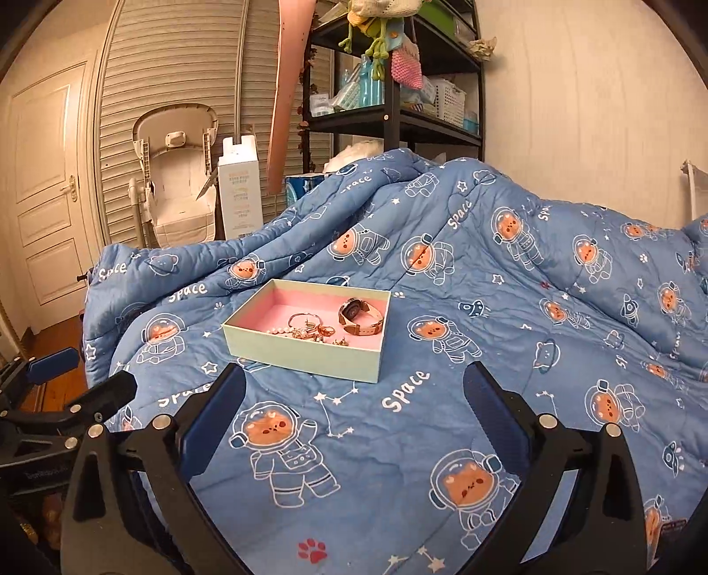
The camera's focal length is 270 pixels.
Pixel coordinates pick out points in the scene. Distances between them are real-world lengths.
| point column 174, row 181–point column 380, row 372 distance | 145.2 centimetres |
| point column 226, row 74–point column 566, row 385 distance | 192.1 centimetres |
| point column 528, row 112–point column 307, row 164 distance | 113.2 centimetres |
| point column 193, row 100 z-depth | 105.7 centimetres |
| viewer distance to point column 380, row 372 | 31.5 centimetres |
